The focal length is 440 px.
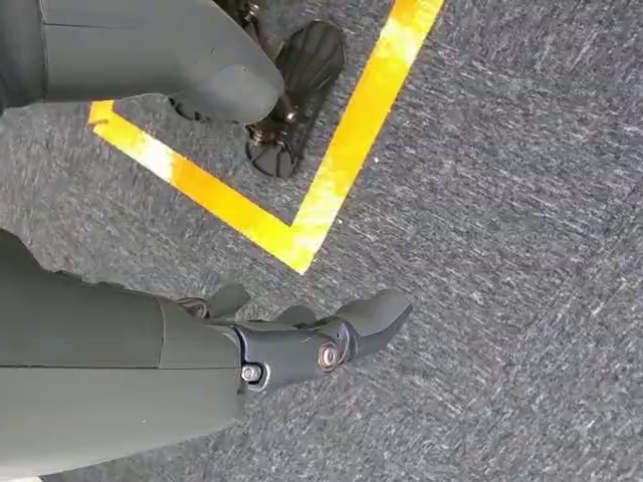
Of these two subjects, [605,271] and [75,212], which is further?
[75,212]

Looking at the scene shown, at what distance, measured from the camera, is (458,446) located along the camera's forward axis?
24.69 inches

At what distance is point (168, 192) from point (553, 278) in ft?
2.054

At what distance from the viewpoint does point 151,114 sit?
778 mm

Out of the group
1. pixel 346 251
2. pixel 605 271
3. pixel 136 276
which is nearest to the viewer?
pixel 605 271

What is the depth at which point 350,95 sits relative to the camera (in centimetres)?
61.6

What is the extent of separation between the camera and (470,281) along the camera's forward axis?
1.926ft

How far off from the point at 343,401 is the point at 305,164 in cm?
37.8

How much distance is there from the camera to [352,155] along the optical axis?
62.8 centimetres

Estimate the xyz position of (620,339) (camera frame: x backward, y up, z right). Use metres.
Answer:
(-0.528, -0.116, 0.347)

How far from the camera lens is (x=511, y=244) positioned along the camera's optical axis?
560 millimetres

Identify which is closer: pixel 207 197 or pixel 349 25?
pixel 349 25

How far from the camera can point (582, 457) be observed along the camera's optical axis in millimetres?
564

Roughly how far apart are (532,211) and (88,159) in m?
0.814

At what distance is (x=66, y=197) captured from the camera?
35.77 inches

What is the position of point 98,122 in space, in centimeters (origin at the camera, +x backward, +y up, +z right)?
(-83.6, 23.8, -44.5)

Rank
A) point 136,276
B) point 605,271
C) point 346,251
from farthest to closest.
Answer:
point 136,276 → point 346,251 → point 605,271

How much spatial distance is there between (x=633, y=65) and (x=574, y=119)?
0.236 ft

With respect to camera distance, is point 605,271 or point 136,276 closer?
point 605,271

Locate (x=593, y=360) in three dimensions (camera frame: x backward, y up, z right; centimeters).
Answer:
(-54.3, -14.5, 32.6)

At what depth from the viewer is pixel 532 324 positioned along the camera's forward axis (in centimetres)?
56.4

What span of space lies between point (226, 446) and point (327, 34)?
2.414 ft
